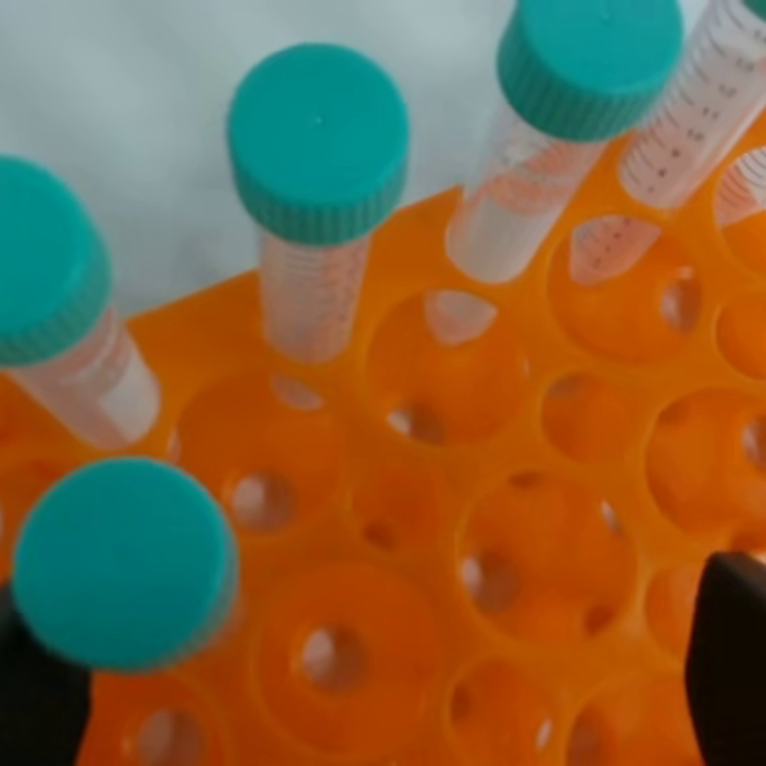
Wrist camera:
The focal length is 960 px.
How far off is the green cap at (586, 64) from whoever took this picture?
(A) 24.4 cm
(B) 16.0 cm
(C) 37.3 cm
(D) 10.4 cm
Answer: (D) 10.4 cm
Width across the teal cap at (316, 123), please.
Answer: 1.7 cm.
